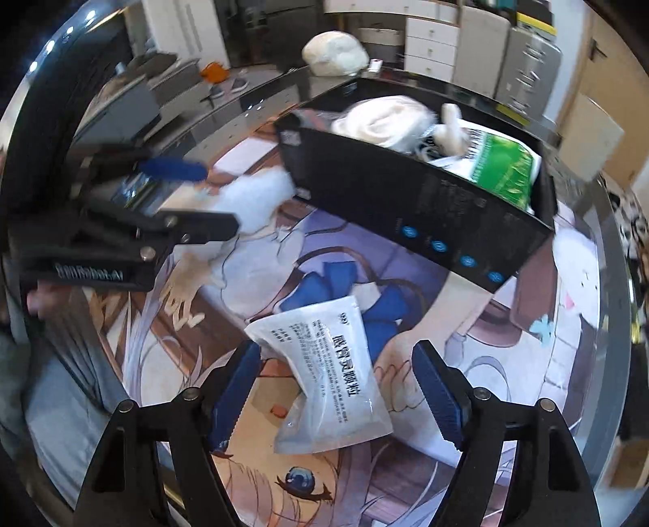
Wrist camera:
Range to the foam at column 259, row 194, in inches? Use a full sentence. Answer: Relative to the camera, the foam at column 259, row 194 sits at a depth of 7.8 inches.
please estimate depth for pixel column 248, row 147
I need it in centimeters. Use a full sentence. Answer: The camera sees pixel column 248, row 147 at a depth of 23.9 centimeters.
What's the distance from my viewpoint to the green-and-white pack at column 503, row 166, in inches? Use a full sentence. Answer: The z-distance from the camera to the green-and-white pack at column 503, row 166 is 4.2 inches.
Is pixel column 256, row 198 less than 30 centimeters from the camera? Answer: yes
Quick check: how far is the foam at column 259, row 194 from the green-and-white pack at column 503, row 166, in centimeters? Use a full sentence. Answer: The Euclidean distance from the foam at column 259, row 194 to the green-and-white pack at column 503, row 166 measures 18.5 centimeters.
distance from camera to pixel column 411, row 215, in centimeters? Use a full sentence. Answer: Pixel column 411, row 215 lies at roughly 13.8 centimeters from the camera.
